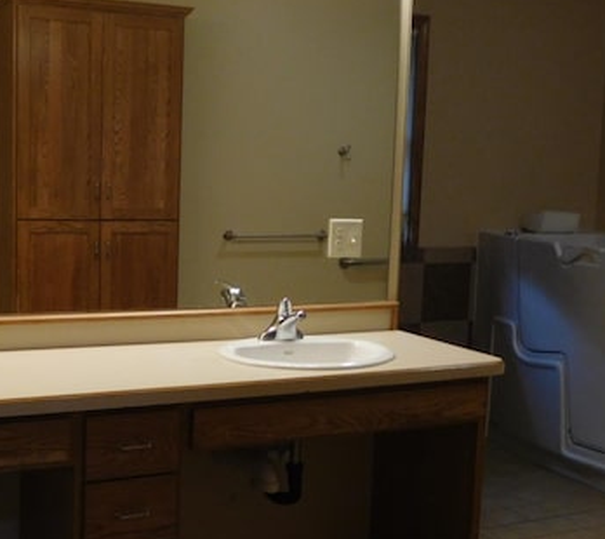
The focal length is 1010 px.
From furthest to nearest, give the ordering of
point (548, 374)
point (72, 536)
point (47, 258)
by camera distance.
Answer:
point (548, 374), point (47, 258), point (72, 536)

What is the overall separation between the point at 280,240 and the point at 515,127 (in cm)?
218

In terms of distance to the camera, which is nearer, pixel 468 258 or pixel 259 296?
pixel 259 296

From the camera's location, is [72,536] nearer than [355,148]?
Yes

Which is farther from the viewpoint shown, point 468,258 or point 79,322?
point 468,258

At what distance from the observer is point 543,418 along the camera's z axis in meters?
4.18

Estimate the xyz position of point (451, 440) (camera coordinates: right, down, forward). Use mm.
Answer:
(384, 442, 2581)

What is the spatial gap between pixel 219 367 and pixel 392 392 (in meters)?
0.41

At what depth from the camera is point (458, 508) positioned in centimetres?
255

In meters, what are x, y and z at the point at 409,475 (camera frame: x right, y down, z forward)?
(0.30, 0.57, 2.76)

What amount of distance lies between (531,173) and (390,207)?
6.48 ft

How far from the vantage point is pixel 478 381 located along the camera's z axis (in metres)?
2.45

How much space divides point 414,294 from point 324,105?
69.8 inches

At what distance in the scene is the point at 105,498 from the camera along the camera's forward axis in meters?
2.06

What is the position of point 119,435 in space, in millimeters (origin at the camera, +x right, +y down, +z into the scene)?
(-373, 339, 2054)

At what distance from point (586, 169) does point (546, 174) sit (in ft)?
0.78

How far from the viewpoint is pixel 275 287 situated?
277 cm

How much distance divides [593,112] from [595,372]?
1499 millimetres

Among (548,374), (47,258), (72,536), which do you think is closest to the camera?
(72,536)

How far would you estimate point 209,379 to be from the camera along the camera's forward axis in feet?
7.12

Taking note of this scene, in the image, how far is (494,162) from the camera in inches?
181

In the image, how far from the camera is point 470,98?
449 centimetres

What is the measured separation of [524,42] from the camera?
15.1 ft
